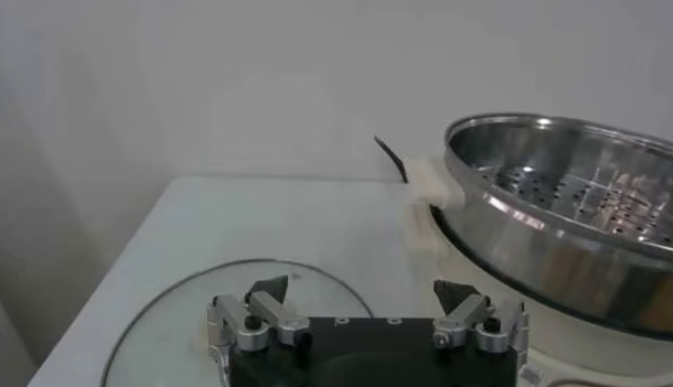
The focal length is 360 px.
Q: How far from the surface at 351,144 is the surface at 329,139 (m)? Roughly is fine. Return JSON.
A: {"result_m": 0.04}
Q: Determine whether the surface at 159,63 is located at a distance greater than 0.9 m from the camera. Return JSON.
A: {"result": false}
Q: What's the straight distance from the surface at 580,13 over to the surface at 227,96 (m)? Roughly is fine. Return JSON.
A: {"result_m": 0.60}
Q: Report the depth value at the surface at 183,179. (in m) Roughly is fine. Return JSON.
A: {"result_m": 0.67}
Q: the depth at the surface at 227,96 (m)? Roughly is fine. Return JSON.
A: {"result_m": 0.62}
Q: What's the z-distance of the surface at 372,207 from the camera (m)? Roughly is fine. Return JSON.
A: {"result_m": 0.64}
